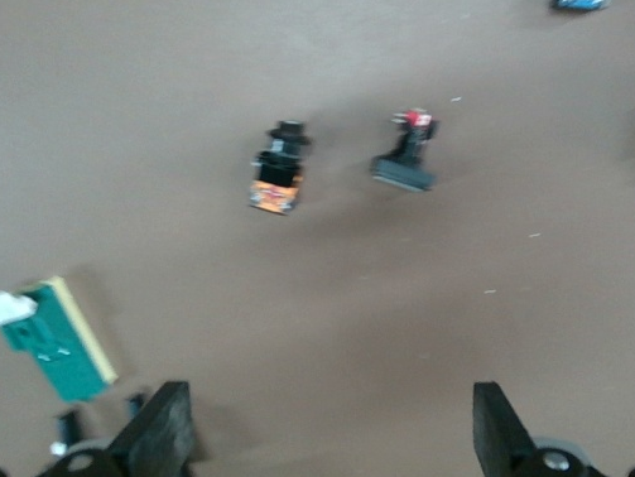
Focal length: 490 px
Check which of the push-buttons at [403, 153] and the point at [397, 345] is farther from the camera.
the point at [397, 345]
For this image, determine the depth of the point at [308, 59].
15.8 inches
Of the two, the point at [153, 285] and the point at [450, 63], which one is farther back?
the point at [153, 285]
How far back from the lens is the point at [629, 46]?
14.7 inches
